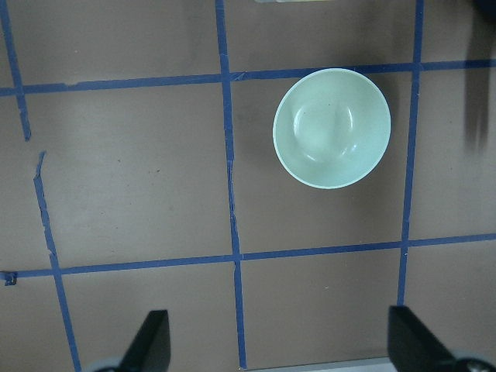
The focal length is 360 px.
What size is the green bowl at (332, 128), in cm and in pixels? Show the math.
Physical size ≈ 13.4 cm
Opposite edges: (332, 69), (332, 188)
Size in the image = 188 - 69 = 119 px
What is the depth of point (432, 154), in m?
0.479
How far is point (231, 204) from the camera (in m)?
0.480
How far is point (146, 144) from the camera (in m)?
0.453
